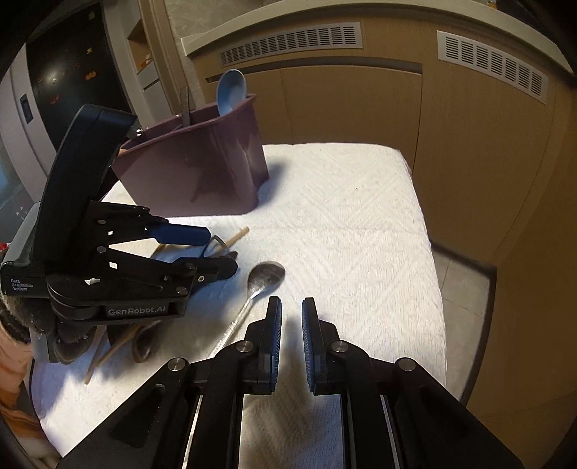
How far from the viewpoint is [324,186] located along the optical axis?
236mm

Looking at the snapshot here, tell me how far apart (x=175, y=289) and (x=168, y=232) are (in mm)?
83

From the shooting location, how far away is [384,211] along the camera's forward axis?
19.8 centimetres

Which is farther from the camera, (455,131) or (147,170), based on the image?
(455,131)

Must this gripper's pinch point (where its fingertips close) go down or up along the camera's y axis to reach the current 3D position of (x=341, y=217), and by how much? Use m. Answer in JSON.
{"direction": "up", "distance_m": 0.062}

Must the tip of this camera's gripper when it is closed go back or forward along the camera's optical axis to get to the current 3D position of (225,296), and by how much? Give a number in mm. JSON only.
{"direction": "forward", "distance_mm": 38}

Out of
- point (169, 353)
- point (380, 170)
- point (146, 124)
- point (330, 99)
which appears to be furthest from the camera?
point (146, 124)

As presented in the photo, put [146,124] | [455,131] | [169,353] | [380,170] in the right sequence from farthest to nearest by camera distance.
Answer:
1. [146,124]
2. [455,131]
3. [380,170]
4. [169,353]

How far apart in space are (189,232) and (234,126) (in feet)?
0.333

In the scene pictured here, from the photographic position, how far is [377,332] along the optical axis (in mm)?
130

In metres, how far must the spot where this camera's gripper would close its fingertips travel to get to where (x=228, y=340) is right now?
0.056

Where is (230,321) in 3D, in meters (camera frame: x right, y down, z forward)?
(-0.043, 0.057, 0.153)

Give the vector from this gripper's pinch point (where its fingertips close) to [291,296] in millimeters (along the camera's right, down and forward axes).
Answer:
(1, 1, 30)

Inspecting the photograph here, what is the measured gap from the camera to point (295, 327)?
0.470ft

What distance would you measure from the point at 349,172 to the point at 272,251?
0.453 ft

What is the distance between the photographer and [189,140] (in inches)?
6.41

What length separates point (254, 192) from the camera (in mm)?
221

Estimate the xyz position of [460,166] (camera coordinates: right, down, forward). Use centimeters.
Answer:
(45.4, -20.7, 43.4)

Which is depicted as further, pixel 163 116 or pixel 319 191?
pixel 163 116

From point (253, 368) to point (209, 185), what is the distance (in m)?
0.178

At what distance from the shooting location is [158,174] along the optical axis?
197 mm

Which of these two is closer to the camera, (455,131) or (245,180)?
(245,180)

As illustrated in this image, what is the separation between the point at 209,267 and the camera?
151 millimetres

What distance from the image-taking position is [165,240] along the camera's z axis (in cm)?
17.4

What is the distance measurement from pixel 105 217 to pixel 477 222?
80.5cm

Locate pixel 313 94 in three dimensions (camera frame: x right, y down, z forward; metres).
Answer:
(0.076, -0.462, 0.569)

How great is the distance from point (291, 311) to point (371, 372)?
3.66 inches
